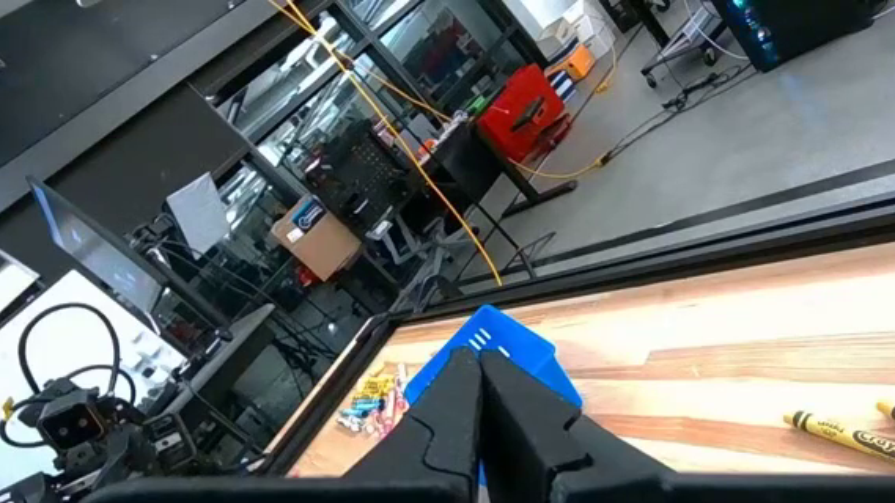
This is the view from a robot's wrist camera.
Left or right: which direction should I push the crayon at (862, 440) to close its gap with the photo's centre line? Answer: left
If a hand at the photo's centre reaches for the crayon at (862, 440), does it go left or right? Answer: right
